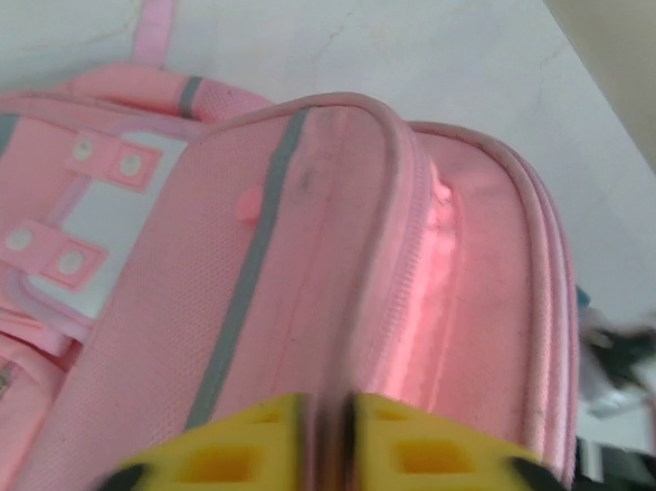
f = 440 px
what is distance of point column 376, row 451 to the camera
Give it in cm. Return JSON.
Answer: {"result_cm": 6.6}
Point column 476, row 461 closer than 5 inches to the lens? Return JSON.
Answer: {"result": true}
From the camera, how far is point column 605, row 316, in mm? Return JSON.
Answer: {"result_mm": 430}
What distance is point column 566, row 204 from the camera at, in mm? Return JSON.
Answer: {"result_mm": 458}
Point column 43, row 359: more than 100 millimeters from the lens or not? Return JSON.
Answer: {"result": true}
